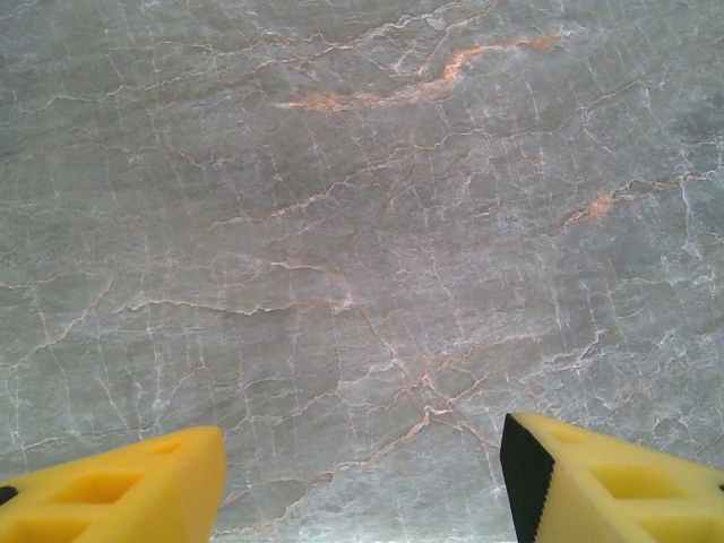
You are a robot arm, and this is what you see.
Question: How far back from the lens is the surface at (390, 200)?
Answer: 22.5 cm

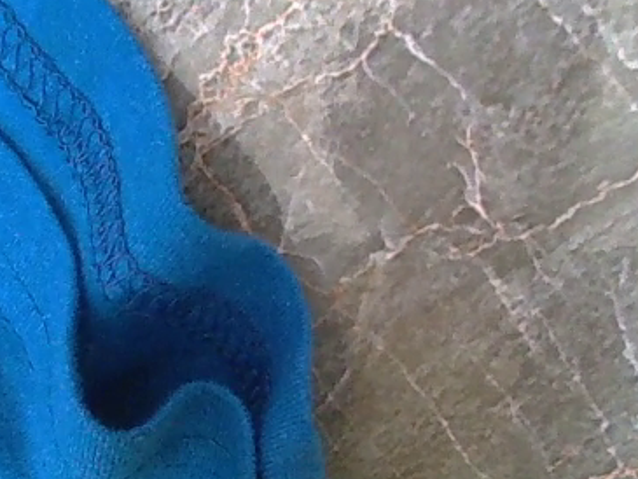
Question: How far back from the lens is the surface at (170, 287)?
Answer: 9.2 cm

